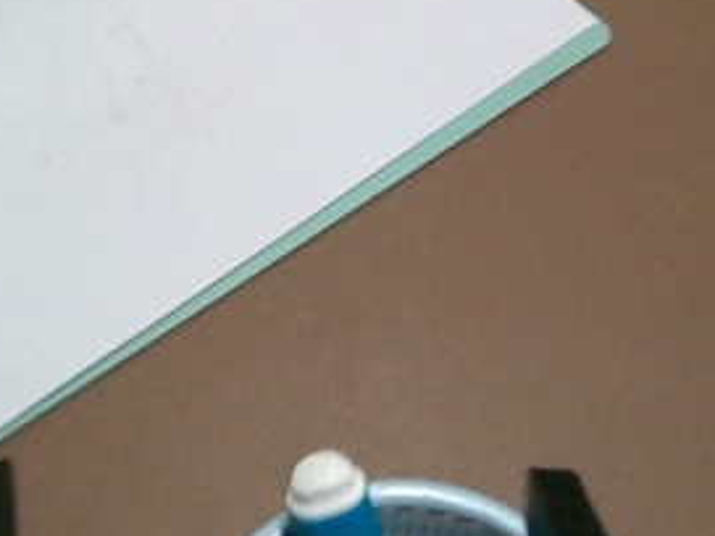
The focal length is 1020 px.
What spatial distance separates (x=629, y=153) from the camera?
383 millimetres

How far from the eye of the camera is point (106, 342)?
0.331 metres

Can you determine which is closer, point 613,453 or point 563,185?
point 613,453

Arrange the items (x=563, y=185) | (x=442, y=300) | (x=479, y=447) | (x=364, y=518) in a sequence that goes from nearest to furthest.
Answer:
(x=364, y=518) → (x=479, y=447) → (x=442, y=300) → (x=563, y=185)

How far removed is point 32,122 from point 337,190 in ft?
0.382

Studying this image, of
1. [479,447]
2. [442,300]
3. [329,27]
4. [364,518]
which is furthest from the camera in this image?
[329,27]

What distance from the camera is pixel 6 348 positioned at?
327 millimetres

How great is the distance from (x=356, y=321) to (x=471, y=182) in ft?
0.233

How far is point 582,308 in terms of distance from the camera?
34.9cm

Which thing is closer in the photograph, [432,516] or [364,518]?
[364,518]

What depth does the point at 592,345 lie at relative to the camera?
1.123 feet

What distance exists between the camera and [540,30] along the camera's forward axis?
0.410 metres

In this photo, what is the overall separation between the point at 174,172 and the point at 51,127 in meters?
0.051

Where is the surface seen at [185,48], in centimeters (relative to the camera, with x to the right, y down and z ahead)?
(-6.8, -8.7, 39.4)

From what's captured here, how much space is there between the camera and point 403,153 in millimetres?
375

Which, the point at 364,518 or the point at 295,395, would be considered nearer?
the point at 364,518

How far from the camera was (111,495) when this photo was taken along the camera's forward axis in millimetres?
309

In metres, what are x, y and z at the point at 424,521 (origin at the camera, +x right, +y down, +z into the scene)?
(0.014, 0.052, 0.221)

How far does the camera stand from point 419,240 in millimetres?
358

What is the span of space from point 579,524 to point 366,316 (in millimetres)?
207

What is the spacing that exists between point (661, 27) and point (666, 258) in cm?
11.3

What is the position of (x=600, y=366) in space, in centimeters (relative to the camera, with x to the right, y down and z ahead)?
(7.9, 3.1, 33.9)

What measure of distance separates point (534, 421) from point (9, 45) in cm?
24.3
